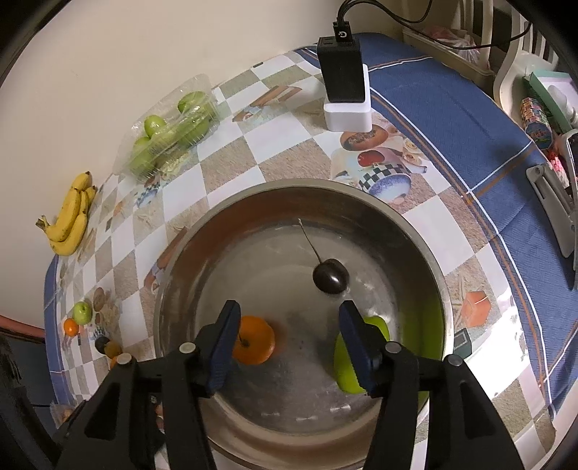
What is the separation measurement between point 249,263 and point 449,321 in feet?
0.543

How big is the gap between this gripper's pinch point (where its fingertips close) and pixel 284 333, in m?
0.051

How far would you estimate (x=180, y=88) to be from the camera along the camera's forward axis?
275 mm

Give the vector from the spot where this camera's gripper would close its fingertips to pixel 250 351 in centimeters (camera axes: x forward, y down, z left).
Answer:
(1.5, 3.7, 2.7)

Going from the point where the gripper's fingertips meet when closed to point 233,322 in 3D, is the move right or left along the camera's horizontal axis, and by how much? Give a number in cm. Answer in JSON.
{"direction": "left", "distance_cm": 2.8}

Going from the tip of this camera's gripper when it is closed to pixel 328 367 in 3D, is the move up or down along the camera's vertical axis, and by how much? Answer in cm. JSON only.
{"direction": "down", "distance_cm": 5.5}

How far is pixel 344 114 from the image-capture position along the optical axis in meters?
0.188

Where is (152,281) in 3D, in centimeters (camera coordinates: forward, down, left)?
(22.7, 3.9, 16.2)

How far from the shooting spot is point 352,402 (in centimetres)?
13.6

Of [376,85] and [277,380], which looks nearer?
[277,380]

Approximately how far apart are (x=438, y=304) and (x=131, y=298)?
0.326 meters

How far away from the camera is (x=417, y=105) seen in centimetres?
19.5

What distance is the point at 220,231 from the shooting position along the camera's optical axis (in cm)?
19.1

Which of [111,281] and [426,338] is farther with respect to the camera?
[111,281]

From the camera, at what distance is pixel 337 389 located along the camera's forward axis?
14.3 centimetres

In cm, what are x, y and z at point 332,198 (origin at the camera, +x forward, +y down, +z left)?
(16.2, -3.8, -3.4)

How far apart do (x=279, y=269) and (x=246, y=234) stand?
0.045 metres

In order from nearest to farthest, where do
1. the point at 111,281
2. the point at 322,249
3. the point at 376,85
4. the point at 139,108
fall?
the point at 322,249 → the point at 376,85 → the point at 111,281 → the point at 139,108

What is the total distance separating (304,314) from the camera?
0.170 m

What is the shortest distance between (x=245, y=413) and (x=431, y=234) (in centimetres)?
22.3

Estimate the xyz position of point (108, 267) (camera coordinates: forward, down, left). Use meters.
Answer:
(0.269, 0.031, 0.287)

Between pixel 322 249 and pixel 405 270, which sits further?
pixel 322 249

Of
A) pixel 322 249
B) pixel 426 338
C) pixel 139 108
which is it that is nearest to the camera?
pixel 426 338

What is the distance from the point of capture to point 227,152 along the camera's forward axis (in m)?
0.250

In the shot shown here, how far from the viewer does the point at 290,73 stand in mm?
274

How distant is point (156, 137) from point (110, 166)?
0.269 meters

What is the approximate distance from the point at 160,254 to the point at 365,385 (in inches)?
9.84
